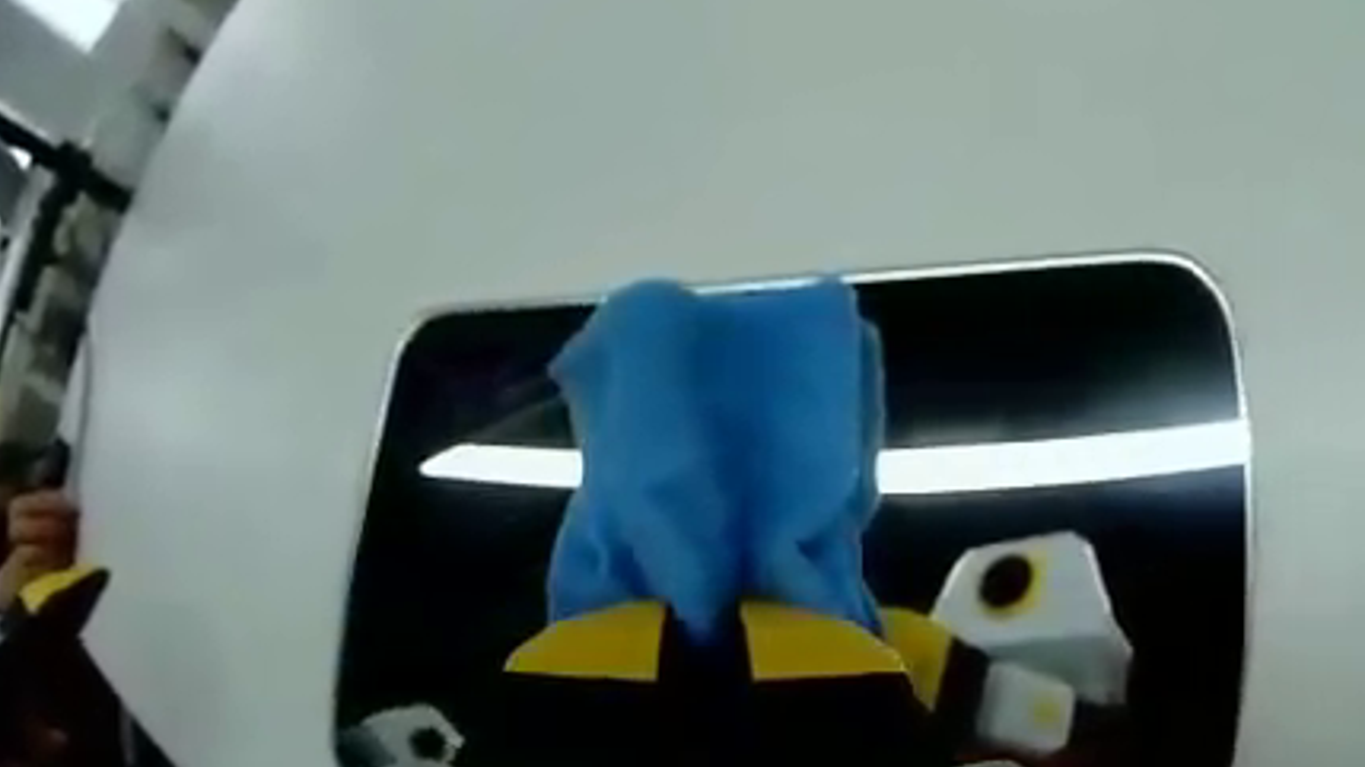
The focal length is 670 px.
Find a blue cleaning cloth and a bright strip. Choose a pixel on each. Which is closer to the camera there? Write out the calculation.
Blue cleaning cloth: at (730, 408), depth ≈ 12.1 cm
Bright strip: at (1210, 447), depth ≈ 9.7 cm
Comparison: 9.7 < 12.1
Closer to the camera: bright strip
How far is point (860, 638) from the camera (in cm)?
9.0
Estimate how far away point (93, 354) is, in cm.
47.0
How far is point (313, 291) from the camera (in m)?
0.271
